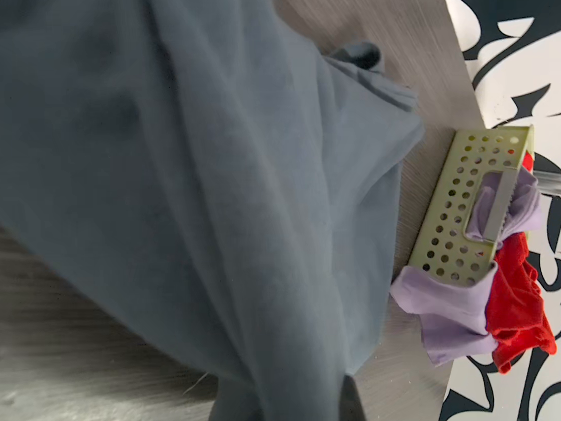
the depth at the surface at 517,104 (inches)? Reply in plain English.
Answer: The depth of the surface at 517,104 is 20.0 inches.
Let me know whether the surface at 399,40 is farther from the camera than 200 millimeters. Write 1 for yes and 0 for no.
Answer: 1
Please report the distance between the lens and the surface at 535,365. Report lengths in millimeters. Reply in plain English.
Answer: In camera coordinates, the surface at 535,365 has a depth of 652 millimeters.
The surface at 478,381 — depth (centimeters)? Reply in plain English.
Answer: Along the camera's viewing axis, the surface at 478,381 is 71.0 centimeters out.
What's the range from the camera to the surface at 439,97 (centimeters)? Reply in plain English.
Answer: The distance between the lens and the surface at 439,97 is 35.9 centimeters.
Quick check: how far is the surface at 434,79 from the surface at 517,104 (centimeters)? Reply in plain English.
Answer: The distance separating the surface at 434,79 and the surface at 517,104 is roughly 27.9 centimeters.
